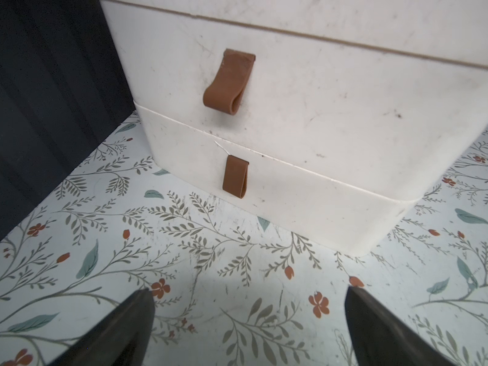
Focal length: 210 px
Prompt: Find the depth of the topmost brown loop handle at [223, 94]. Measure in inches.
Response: Its depth is about 4.8in.

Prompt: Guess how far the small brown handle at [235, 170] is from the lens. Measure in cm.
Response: I'd say 18.4cm.

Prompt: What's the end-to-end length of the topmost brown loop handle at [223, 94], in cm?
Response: Estimated 3.6cm.

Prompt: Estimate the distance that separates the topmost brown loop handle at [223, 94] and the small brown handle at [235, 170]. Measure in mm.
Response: The distance is about 73mm.

